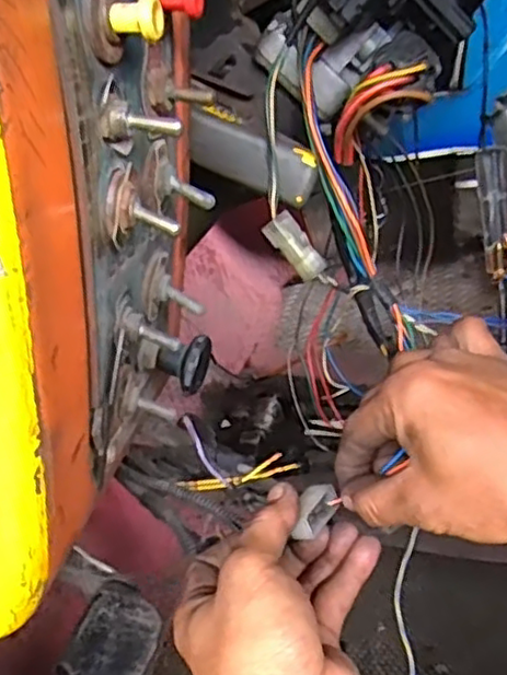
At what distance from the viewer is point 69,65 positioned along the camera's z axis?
0.21 meters

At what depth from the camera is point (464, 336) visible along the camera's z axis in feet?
1.18

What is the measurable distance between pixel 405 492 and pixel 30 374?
17.5cm

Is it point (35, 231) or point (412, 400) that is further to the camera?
point (412, 400)

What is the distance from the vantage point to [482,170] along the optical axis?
88.1 centimetres

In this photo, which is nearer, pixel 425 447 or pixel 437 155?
pixel 425 447

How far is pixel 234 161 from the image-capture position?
1.180 feet

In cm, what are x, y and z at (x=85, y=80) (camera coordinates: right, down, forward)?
(-5.0, -7.7, 22.0)

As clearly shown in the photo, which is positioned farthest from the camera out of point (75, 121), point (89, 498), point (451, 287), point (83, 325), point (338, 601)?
point (451, 287)

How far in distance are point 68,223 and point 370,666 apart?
60.0cm

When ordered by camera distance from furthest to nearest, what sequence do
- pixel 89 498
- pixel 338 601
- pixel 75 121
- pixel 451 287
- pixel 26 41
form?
1. pixel 451 287
2. pixel 338 601
3. pixel 89 498
4. pixel 75 121
5. pixel 26 41

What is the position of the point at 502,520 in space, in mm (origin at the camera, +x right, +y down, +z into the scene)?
(100, 74, 278)

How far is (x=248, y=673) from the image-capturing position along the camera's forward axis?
28.1 cm

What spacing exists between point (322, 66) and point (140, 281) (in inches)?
7.12

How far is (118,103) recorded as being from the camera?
0.23 meters

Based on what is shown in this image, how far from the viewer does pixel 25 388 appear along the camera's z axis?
20.9cm

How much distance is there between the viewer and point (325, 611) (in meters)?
0.36

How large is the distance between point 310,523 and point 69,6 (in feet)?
0.88

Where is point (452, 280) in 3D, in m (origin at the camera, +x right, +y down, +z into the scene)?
(0.450, -0.128, 1.593)

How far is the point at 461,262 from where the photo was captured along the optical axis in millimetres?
1667

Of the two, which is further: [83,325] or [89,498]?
[89,498]

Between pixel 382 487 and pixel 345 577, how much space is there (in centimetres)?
7.1

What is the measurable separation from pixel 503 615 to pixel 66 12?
684 millimetres
